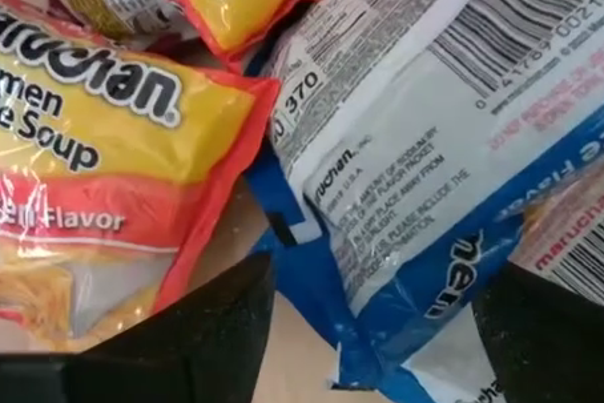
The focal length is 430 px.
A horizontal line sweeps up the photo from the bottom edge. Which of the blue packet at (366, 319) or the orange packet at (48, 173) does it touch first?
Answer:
The blue packet
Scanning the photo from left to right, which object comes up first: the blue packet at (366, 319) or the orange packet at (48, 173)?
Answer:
The orange packet
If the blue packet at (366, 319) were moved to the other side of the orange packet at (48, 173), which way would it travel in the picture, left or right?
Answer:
Left
